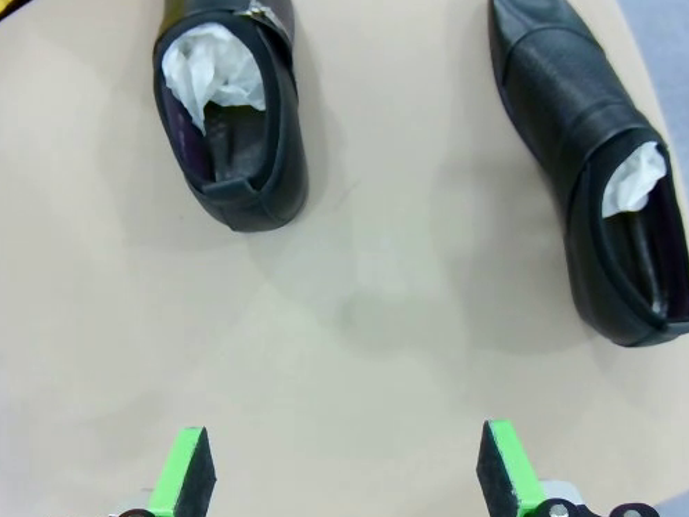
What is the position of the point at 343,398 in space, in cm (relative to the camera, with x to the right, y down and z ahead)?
(0.0, 10.0, 35.0)

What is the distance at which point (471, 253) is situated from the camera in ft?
1.117

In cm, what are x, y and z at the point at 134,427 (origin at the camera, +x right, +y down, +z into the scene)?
(-16.8, 13.4, 36.3)

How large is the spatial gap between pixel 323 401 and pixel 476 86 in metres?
0.251

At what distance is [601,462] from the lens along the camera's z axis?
1.104 feet

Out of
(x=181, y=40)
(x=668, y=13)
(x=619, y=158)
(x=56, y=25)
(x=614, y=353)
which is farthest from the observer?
(x=668, y=13)

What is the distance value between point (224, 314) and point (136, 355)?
8.2 cm

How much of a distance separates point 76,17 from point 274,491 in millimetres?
430

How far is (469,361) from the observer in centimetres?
34.2

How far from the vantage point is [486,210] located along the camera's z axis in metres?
0.339

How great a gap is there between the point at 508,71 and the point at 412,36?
7.6 centimetres

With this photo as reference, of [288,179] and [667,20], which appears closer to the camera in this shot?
[288,179]

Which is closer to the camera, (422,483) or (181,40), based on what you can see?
(181,40)

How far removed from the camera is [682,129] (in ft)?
3.861

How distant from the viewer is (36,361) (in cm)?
36.9

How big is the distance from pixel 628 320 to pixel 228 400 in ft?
0.912

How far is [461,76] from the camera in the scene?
338mm

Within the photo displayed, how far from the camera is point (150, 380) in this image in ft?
1.184

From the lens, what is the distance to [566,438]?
33.8 centimetres

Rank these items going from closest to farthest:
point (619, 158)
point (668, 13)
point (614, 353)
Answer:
point (619, 158)
point (614, 353)
point (668, 13)

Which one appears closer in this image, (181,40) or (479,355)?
(181,40)

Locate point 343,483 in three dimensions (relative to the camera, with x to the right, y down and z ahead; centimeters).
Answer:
(0.0, 16.8, 35.2)

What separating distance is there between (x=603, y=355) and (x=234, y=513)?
1.023 feet
